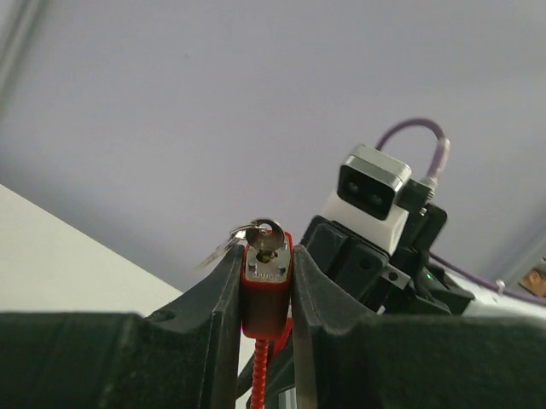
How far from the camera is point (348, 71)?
1.915 ft

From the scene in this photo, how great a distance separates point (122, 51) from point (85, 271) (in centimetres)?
38.8

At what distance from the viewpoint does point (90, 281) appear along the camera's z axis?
0.54 m

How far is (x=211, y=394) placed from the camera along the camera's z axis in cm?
6.9

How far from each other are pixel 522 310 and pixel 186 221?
0.56 meters

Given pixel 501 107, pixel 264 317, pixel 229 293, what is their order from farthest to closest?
pixel 501 107, pixel 264 317, pixel 229 293

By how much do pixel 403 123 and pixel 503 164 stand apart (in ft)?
0.72

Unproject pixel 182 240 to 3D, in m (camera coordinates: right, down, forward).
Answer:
(-0.190, 0.066, 0.688)

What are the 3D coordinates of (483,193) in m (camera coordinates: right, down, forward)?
(0.411, -0.029, 0.648)

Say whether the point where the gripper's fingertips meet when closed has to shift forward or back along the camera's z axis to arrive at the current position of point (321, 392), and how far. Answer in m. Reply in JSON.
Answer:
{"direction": "back", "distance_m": 0.085}

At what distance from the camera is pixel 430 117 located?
1.982 feet

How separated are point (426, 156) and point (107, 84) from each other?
0.61 m

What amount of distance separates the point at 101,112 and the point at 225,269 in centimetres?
62.3

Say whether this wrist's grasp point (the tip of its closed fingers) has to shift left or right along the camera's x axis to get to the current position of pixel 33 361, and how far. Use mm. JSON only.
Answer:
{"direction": "left", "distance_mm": 19}

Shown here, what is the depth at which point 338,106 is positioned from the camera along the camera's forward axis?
60.3 centimetres

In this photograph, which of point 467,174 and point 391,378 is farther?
point 467,174

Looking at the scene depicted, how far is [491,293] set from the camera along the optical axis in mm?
356

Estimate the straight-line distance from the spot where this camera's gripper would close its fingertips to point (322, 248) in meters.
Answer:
0.09

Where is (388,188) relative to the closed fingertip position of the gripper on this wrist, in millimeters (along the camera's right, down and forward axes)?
(77, -31, 64)

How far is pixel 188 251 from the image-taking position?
0.69 meters

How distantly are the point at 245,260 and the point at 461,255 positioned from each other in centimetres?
69.6

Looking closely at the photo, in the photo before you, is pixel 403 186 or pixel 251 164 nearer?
pixel 403 186

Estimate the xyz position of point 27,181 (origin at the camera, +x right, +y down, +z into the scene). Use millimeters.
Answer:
(-489, -55, 649)

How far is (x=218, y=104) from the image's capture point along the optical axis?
60.9 cm

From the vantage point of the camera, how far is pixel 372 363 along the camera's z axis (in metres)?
0.04

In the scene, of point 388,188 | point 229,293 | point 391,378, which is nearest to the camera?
point 391,378

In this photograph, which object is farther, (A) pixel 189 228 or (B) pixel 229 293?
(A) pixel 189 228
